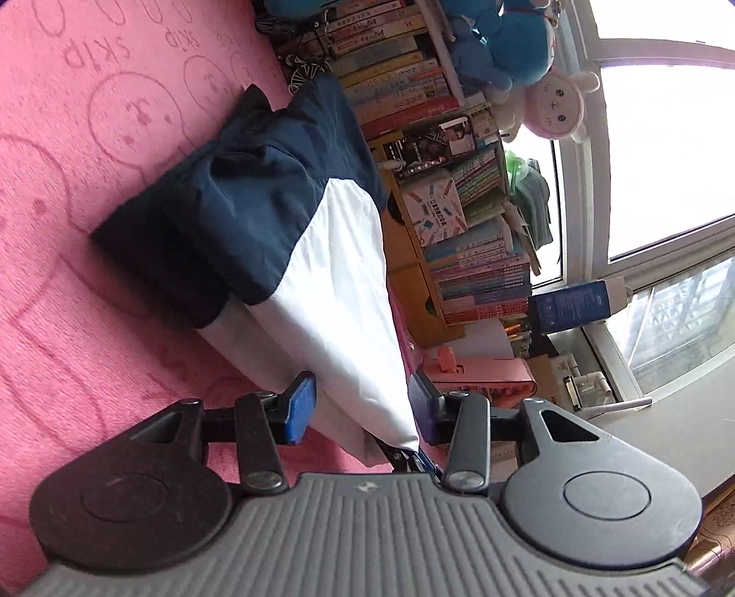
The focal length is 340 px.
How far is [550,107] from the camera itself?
522 mm

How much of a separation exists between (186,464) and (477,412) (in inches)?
2.92

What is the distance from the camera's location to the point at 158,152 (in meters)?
0.139

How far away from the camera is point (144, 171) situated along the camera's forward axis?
12.8cm

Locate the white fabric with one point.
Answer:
(331, 294)

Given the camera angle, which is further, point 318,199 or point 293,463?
point 293,463

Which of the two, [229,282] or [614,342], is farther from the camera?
[614,342]

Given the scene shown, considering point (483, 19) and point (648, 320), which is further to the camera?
point (648, 320)

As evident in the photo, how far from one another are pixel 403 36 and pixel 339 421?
1.719 feet

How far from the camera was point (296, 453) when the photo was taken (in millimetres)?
191

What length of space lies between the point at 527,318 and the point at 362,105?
0.613 meters

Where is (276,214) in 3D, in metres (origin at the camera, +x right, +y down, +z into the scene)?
(-0.034, -0.031, 0.124)

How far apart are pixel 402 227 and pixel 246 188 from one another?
499 millimetres

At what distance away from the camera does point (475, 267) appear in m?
0.699

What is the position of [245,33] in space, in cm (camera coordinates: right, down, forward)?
(-14.1, -30.5, 29.1)

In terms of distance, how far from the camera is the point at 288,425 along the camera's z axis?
8.9 centimetres

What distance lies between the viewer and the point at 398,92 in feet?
1.556

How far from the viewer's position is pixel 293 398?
0.100 metres
